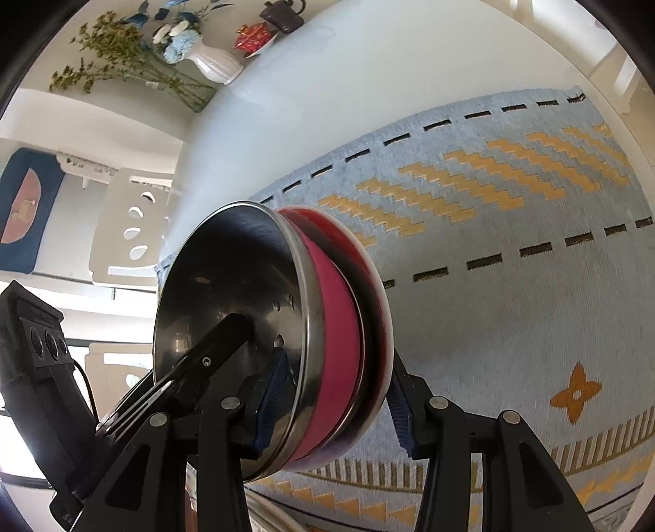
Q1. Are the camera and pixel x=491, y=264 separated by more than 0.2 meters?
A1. no

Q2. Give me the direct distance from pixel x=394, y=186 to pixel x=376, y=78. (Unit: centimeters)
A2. 15.7 centimeters

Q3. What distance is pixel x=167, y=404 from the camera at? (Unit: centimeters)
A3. 8.1 centimeters

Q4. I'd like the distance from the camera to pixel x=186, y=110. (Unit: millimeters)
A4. 510 millimeters

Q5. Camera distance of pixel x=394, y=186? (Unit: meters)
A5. 0.184 meters

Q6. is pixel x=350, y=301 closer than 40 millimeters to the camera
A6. no

